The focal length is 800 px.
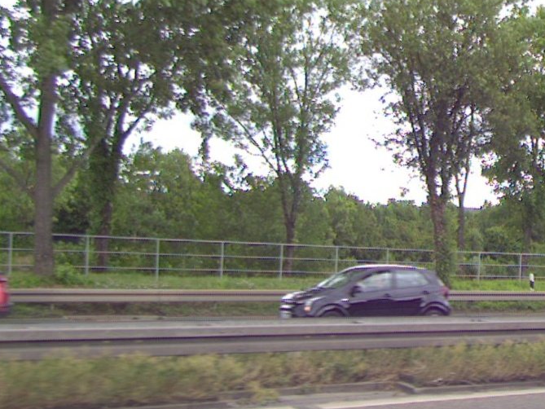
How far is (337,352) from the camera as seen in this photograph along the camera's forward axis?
9.74m

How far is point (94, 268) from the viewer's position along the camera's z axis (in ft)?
92.0

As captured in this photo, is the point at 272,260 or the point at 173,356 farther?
the point at 272,260

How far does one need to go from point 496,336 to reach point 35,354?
592cm

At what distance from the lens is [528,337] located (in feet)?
33.9

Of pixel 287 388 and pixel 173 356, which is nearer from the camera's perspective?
pixel 173 356

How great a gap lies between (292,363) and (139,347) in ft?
6.38

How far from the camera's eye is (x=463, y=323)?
1048cm

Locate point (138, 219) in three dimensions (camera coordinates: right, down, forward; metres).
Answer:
(-5.52, 0.65, 35.83)

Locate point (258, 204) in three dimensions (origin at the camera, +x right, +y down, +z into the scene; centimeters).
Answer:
(-52, -1, 3603)

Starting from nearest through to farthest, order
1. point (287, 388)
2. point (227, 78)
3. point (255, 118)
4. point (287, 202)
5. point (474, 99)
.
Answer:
point (287, 388)
point (227, 78)
point (474, 99)
point (287, 202)
point (255, 118)

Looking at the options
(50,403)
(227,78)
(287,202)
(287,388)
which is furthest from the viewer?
(287,202)

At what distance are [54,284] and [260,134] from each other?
17756 millimetres

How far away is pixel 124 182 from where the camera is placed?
105ft

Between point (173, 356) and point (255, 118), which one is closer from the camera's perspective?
point (173, 356)

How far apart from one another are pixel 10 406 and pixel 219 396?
1.95 meters

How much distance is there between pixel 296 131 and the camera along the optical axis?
3394cm

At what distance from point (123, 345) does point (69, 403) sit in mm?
918

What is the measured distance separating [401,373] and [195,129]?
16590mm

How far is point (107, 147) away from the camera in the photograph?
3106 cm

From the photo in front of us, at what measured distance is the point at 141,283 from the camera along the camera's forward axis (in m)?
21.5

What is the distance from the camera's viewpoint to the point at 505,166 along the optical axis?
35.9m

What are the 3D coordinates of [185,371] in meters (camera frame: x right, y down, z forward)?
(-0.87, 1.66, 8.51)
